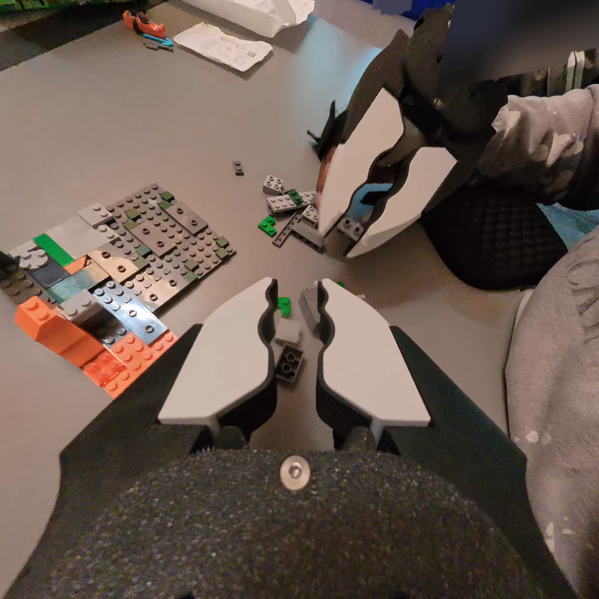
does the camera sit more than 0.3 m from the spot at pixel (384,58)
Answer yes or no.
No.

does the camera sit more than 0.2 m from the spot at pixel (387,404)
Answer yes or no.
No.

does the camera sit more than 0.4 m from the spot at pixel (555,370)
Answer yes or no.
No.

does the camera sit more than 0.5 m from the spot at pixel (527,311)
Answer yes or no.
No.

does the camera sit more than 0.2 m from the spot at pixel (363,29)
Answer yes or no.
Yes.

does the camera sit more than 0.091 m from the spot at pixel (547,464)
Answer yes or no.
Yes.

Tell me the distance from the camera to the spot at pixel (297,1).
0.433 m.

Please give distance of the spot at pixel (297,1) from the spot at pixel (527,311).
0.602 m.

